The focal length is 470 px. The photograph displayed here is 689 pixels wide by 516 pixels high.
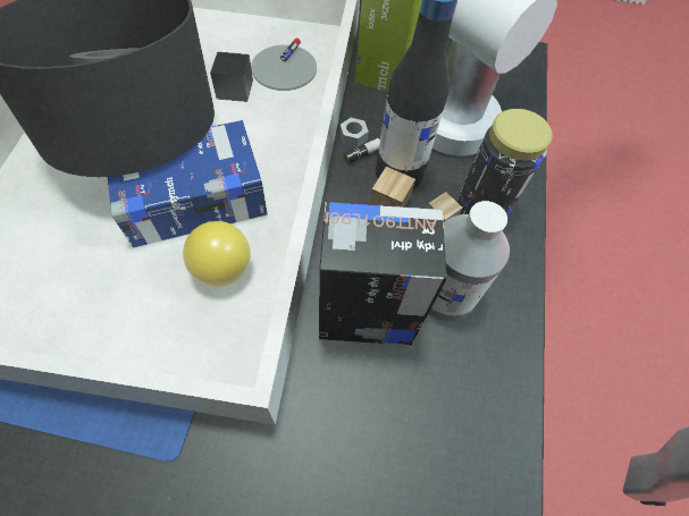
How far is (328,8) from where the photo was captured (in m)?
0.691

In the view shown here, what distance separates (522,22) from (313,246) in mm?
305

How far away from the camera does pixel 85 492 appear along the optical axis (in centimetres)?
39.6

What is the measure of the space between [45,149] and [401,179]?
365 mm

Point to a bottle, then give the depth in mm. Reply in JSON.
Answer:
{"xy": [471, 259], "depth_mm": 393}

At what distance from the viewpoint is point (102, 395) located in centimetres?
42.9

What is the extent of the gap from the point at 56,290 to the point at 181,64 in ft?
0.869

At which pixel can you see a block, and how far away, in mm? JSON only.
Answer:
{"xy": [392, 188], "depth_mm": 523}

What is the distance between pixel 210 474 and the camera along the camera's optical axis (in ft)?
1.338

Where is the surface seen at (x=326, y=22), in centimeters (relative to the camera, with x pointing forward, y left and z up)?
(71.1, 2.8, 36.2)

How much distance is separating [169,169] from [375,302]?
10.44 inches

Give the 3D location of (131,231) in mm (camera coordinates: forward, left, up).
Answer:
(484, 223, 28)

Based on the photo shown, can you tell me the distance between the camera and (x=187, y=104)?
0.464 meters

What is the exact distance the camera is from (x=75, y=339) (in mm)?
456

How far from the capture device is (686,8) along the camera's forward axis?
181.6 centimetres

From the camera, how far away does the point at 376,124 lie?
621mm

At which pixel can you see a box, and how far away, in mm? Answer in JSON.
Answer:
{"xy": [191, 189], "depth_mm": 474}
